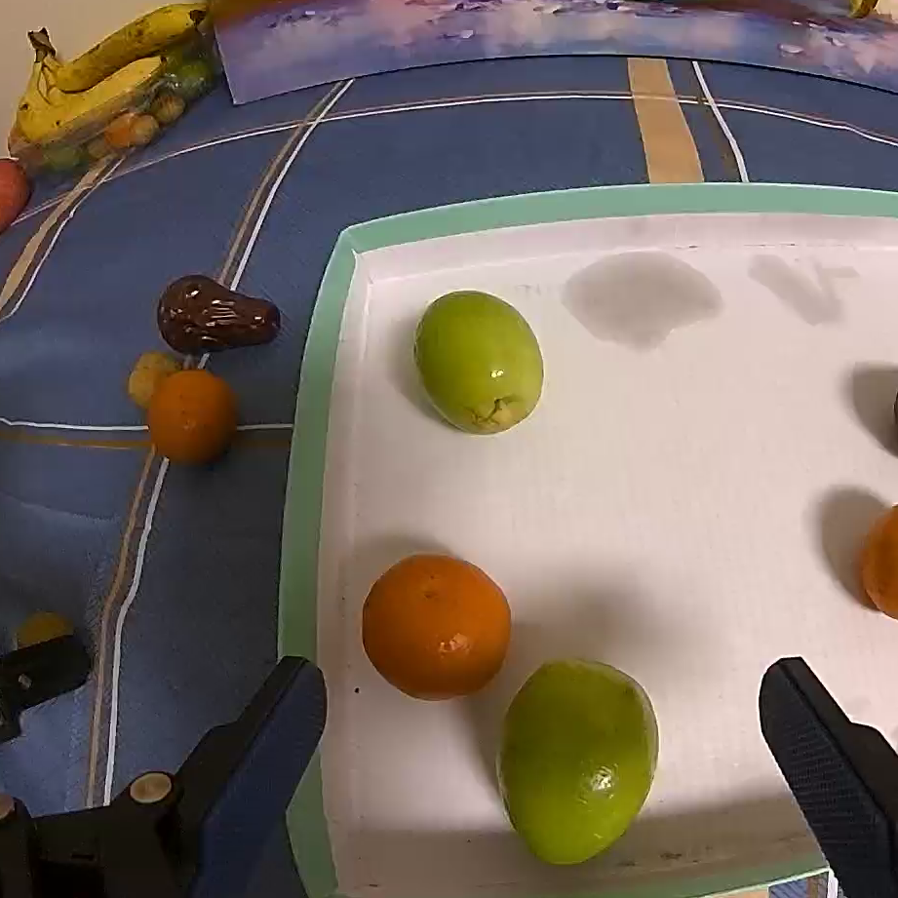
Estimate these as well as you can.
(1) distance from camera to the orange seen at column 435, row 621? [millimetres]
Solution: 137 millimetres
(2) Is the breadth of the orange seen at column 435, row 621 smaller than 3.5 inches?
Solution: yes
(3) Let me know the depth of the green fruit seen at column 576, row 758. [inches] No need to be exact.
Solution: 5 inches
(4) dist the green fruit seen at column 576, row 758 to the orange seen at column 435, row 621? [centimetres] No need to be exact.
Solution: 5 centimetres
